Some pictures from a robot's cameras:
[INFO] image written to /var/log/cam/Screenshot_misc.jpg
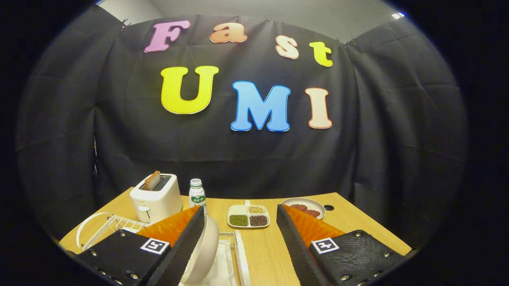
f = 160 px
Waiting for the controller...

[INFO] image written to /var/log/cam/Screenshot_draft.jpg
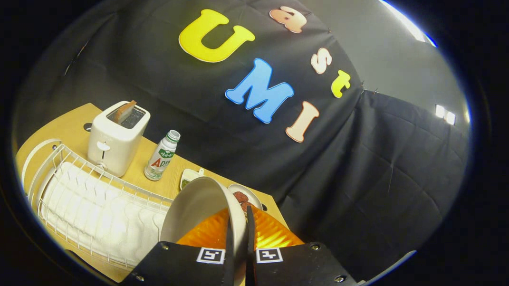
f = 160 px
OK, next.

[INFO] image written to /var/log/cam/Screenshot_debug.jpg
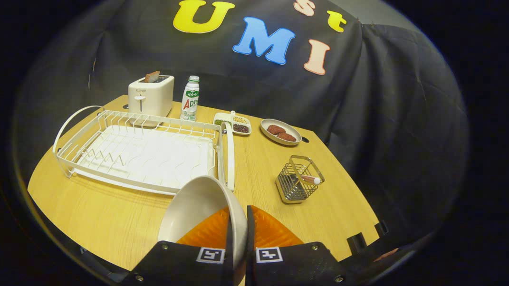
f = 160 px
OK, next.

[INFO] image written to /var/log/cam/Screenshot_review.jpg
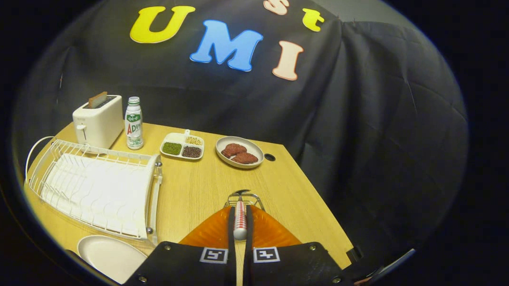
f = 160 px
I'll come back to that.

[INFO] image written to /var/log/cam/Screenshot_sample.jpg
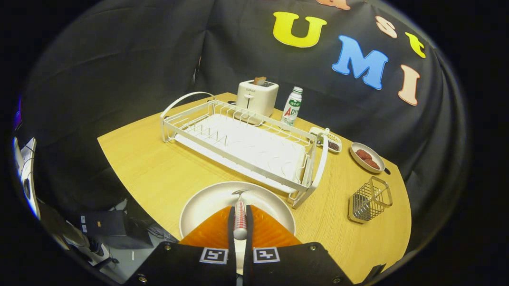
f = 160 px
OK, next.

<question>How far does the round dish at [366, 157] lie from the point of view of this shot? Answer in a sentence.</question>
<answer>The camera's distance to the round dish at [366, 157] comes out to 56.0 cm.</answer>
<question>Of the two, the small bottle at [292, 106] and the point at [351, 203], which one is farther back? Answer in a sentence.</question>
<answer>Of the pair the small bottle at [292, 106] and the point at [351, 203], the one farther out is the small bottle at [292, 106].</answer>
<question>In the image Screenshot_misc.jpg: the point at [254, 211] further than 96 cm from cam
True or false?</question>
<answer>false</answer>
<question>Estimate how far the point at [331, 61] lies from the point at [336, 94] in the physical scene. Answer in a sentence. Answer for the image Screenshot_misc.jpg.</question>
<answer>From the point at [336, 94] to the point at [331, 61] it is 33.1 cm.</answer>
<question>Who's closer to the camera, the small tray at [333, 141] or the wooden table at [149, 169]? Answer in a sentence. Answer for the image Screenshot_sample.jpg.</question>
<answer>Out of the small tray at [333, 141] and the wooden table at [149, 169], closest to the camera is the wooden table.</answer>
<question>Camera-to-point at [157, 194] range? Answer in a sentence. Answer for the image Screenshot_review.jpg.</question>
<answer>The estimated depth of the point at [157, 194] from the camera is 30.1 cm.</answer>
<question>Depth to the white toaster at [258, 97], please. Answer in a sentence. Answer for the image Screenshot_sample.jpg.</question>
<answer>The scene depth at the white toaster at [258, 97] is 51.8 cm.</answer>
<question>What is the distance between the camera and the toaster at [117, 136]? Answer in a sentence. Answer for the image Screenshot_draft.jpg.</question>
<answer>The distance between the lens and the toaster at [117, 136] is 23.3 cm.</answer>
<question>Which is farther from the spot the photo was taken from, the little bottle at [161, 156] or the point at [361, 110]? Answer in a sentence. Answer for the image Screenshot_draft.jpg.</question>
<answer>Checking the little bottle at [161, 156] against the point at [361, 110], the farther from the camera turns out to be the point at [361, 110].</answer>
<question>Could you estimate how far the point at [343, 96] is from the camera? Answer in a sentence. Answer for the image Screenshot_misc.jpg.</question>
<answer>Along the camera's viewing axis, the point at [343, 96] is 91.8 cm out.</answer>
